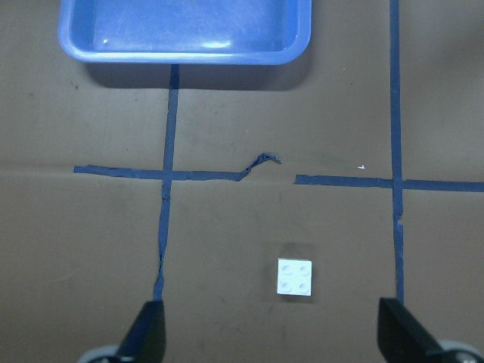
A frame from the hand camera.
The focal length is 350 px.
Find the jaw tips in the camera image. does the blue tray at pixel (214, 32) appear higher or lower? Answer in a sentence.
The blue tray at pixel (214, 32) is higher in the camera image.
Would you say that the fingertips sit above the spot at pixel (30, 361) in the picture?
Yes.
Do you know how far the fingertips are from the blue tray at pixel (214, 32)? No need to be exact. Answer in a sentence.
From the end effector fingertips to the blue tray it is 326 mm.
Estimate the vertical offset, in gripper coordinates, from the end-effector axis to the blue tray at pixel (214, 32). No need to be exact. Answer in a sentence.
The TCP, moving up or down in the end effector's frame to center on the blue tray at pixel (214, 32), needs to go 198 mm up.
